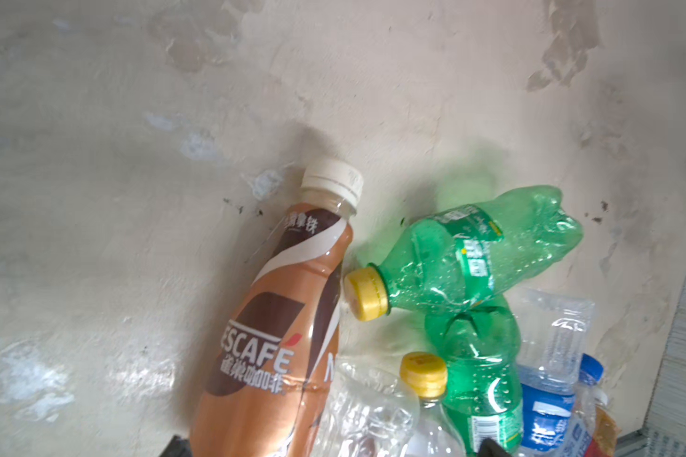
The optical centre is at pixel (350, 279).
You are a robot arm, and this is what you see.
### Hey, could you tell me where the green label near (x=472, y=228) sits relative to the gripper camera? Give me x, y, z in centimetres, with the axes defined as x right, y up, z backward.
8.1, 2.5, -18.6

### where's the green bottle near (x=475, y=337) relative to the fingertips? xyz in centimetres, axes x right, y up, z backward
9.1, 1.3, -10.7

